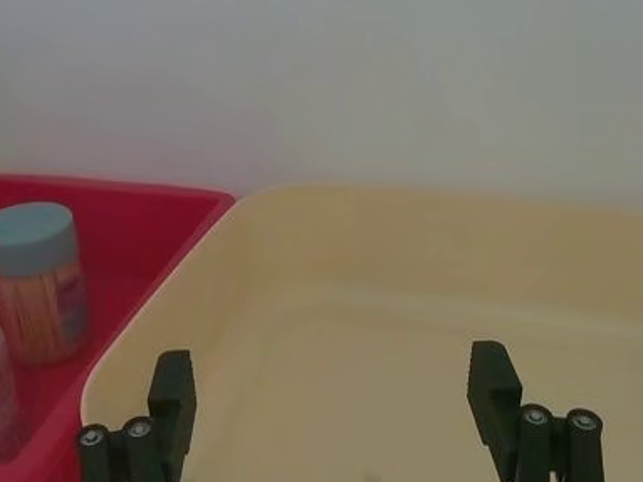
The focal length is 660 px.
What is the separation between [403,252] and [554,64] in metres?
0.139

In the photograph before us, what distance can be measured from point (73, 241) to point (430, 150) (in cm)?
21.0

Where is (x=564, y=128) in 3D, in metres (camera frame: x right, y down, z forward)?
(0.135, -0.063, 0.368)

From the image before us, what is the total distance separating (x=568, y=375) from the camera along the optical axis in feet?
1.190

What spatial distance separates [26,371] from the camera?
360 mm

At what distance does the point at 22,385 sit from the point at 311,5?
264 mm

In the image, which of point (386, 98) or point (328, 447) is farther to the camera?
point (386, 98)

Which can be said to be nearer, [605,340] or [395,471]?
[395,471]

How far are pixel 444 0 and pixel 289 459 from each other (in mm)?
251

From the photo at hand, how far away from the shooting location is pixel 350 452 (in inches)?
12.71

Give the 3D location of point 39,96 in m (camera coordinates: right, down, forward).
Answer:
(-0.188, -0.096, 0.430)

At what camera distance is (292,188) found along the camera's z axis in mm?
407

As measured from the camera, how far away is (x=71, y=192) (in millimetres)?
422

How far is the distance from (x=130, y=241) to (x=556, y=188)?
0.266 metres

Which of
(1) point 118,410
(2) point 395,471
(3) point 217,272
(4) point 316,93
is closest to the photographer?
(1) point 118,410

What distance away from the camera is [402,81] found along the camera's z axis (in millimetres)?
381

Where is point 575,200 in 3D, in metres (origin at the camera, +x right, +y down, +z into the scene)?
(0.145, -0.023, 0.380)

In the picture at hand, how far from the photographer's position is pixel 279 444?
325 mm

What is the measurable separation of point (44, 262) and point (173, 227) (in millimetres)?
98

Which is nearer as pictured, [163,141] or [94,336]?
[94,336]

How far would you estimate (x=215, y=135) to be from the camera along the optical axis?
421 mm

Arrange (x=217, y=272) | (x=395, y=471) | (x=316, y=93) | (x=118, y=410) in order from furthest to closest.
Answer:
(x=316, y=93) → (x=217, y=272) → (x=395, y=471) → (x=118, y=410)

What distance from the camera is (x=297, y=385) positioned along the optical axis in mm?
358
